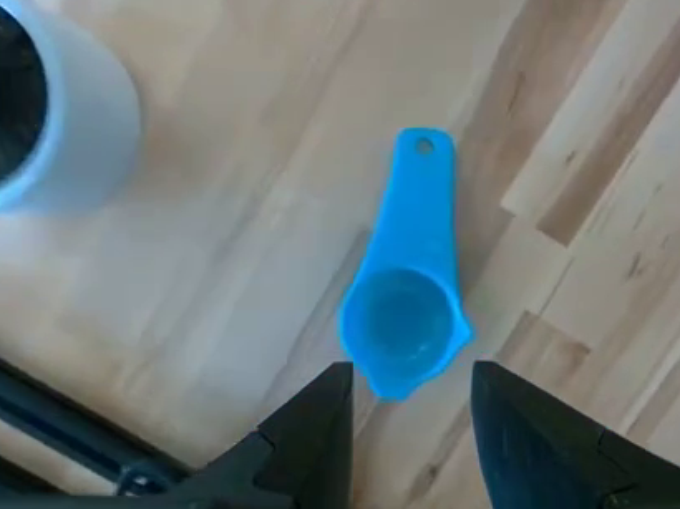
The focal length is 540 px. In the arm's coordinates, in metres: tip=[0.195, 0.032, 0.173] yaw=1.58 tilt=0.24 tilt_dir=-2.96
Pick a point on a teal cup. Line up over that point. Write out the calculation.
Teal cup: at (402, 315)
Where the gripper would land: (405, 296)
Offset right in the image ≈ -0.002 m
Offset up in the image ≈ -0.011 m
Image right, in the arm's axes = (cos(yaw), sin(yaw)) = (cos(1.58), sin(1.58)) = (-0.009, 1.000)
Image up, in the arm's axes = (-sin(yaw), cos(yaw)) = (-1.000, -0.009)
Move = offset right · image right + offset up · image up = -0.002 · (-0.009, 1.000) + (-0.011) · (-1.000, -0.009) = (0.011, -0.002) m
Goal = tip + move = (0.195, 0.032) + (0.011, -0.002) = (0.206, 0.030) m
Length of the move = √(0.011² + (-0.002)²) = 0.011 m
Lined up already (within 0.02 m)? 0.011 < 0.02, so yes
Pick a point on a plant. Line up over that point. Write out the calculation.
Plant: at (2, 92)
Where the gripper would land: (405, 296)
Offset right in the image ≈ -0.167 m
Offset up in the image ≈ 0.091 m
Image right, in the arm's axes = (cos(yaw), sin(yaw)) = (cos(1.58), sin(1.58)) = (-0.009, 1.000)
Image up, in the arm's axes = (-sin(yaw), cos(yaw)) = (-1.000, -0.009)
Move = offset right · image right + offset up · image up = -0.167 · (-0.009, 1.000) + 0.091 · (-1.000, -0.009) = (-0.089, -0.168) m
Goal = tip + move = (0.195, 0.032) + (-0.089, -0.168) = (0.106, -0.136) m
Length of the move = √((-0.089)² + (-0.168)²) = 0.190 m
Lined up already (within 0.02 m)? 0.190 ≥ 0.02, so no
